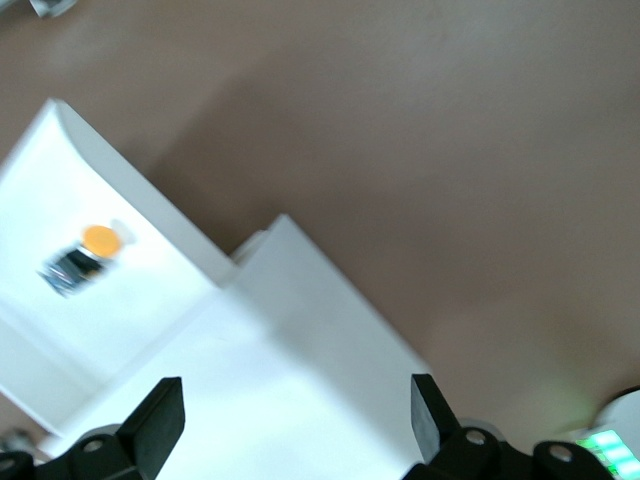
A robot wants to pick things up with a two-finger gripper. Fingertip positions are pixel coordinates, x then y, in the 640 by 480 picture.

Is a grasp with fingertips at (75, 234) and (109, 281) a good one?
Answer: Yes

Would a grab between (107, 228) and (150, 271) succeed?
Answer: No

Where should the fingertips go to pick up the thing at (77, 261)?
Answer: [[70, 236], [112, 279]]

